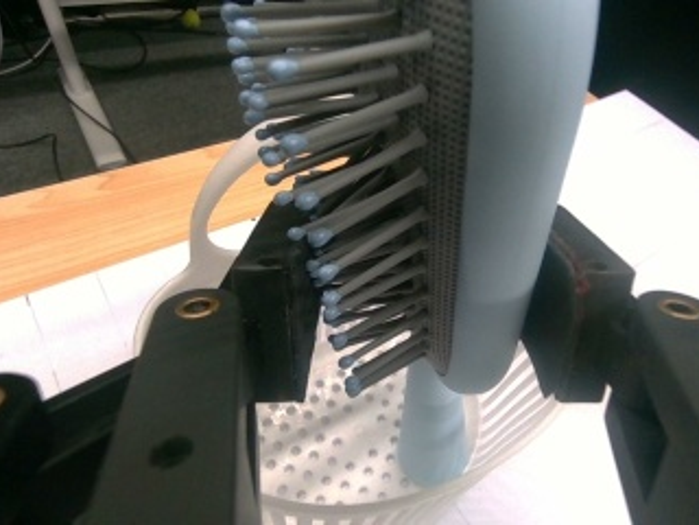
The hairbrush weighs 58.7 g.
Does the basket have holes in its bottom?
Yes, its bottom is dotted with holes.
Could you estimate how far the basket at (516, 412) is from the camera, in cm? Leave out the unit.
23.1
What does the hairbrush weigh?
58.7 g
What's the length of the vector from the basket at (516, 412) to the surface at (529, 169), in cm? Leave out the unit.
19.4
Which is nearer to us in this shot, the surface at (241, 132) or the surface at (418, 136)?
surface at (418, 136)
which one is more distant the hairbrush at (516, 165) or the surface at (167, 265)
surface at (167, 265)
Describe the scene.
A pale blue hairbrush with grey bristles is between the black jaws of a gripper. Below it is a whitish plastic basket with a perforated bottom, standing on a white surface. A wooden edge, a dark floor and some cables are visible in the background.
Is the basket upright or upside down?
The basket is upright.
